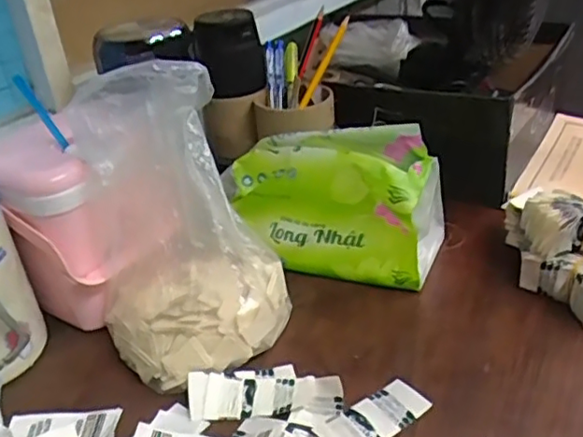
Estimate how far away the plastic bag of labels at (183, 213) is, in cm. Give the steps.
Endpoints: (107, 72), (223, 370)
Real span ~ 23.8 cm
Apparent span = sqrt((223 - 107)**2 + (370 - 72)**2) = 320 px
Focal length ~ 620 px
Distance from the camera = focal length * real span / apparent span = 620 * 23.8 / 320 = 46.1 cm
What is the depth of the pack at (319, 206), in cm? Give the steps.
Endpoints: (224, 192), (441, 192)
Real span ~ 20.1 cm
Apparent span = 441 - 224 = 217 px
Distance from the camera = focal length * real span / apparent span = 620 * 20.1 / 217 = 57.4 cm
